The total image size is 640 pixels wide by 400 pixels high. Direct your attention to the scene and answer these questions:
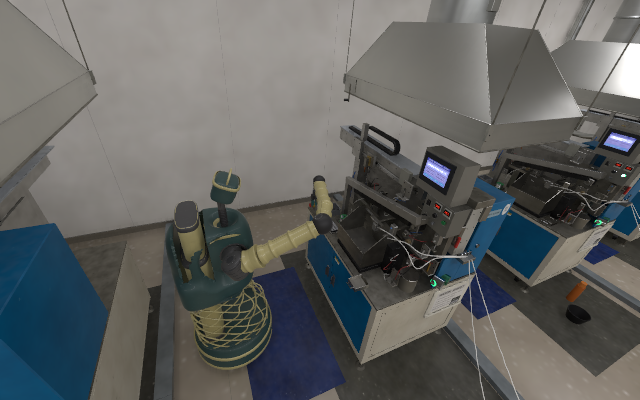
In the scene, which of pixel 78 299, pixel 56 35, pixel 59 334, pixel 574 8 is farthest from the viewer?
pixel 574 8

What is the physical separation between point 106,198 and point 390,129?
11.288 feet

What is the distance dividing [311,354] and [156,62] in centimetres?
272.6

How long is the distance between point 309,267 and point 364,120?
199.0 cm

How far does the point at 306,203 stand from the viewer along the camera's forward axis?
372.5 cm

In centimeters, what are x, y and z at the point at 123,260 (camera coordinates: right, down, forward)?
(-129.2, 39.8, 174.7)

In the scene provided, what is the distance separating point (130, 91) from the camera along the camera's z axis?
232.6 centimetres

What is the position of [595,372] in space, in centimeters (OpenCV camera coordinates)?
(211.6, 132.5, 204.1)

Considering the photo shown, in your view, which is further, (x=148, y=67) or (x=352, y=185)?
(x=148, y=67)

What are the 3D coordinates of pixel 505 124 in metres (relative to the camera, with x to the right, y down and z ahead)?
(0.781, -0.318, 1.119)

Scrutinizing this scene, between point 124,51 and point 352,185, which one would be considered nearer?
point 352,185

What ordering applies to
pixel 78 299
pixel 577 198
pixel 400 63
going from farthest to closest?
pixel 577 198, pixel 400 63, pixel 78 299

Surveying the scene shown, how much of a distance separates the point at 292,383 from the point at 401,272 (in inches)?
42.93

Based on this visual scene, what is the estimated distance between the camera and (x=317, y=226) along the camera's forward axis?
4.584ft

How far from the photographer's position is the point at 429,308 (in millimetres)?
1818

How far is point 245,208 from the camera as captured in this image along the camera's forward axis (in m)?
3.410

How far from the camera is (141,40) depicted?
218.0 cm

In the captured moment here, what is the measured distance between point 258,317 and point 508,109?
198.7cm

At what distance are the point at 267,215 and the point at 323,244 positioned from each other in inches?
57.20

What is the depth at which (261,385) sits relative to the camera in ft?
5.947

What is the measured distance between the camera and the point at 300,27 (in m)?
2.593

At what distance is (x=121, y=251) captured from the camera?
1.777m

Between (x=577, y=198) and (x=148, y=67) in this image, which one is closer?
(x=148, y=67)
